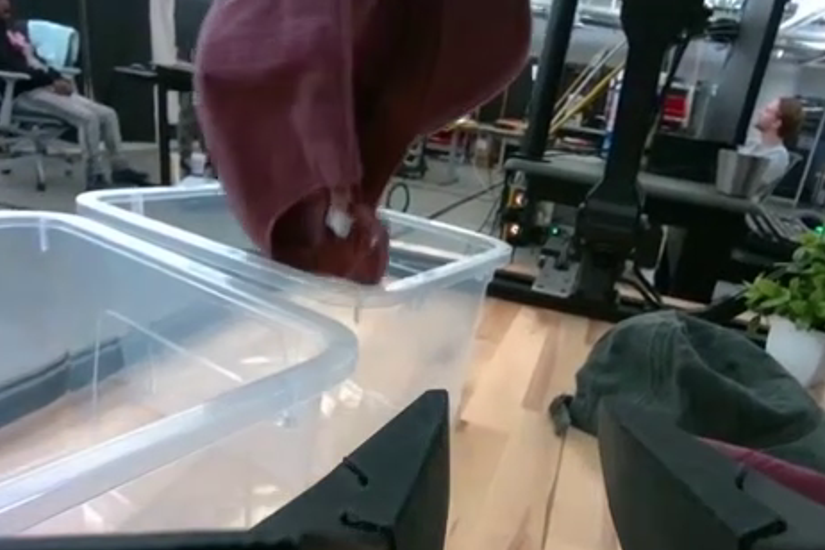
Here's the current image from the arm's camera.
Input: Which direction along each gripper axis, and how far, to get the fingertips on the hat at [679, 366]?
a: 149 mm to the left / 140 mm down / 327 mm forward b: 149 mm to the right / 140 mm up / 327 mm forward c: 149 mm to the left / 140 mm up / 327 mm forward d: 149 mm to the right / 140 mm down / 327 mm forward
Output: d
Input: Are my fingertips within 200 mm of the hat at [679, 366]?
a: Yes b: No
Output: b
